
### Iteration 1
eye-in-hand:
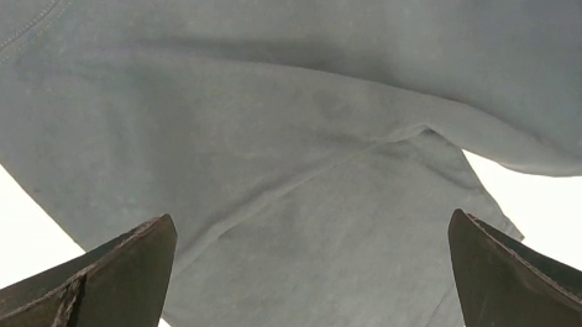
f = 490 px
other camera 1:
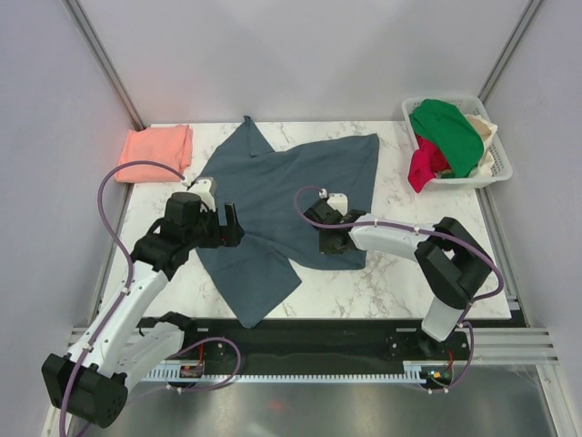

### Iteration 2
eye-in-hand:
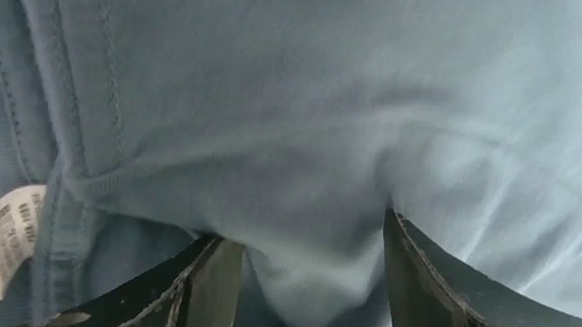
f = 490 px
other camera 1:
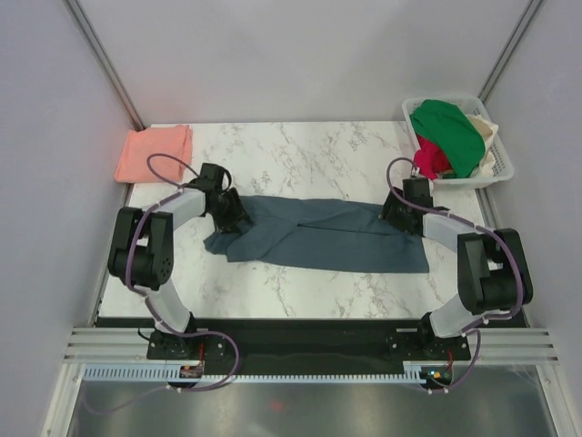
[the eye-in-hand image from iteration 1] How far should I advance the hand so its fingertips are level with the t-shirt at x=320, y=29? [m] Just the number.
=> 0.179
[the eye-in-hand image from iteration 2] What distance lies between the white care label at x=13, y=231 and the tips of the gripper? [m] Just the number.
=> 0.078
